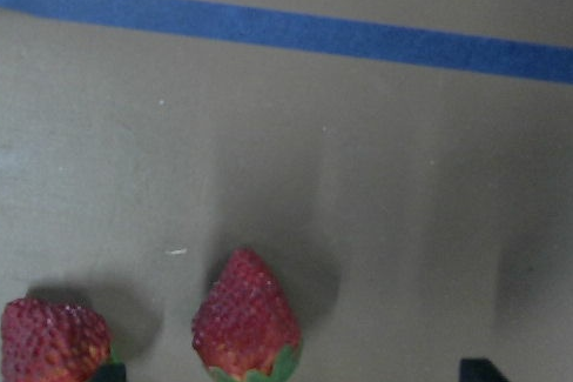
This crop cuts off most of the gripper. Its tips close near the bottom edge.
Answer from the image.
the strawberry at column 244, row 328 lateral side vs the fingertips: left
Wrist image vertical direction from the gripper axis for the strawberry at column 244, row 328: up
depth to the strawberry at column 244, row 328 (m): 0.15
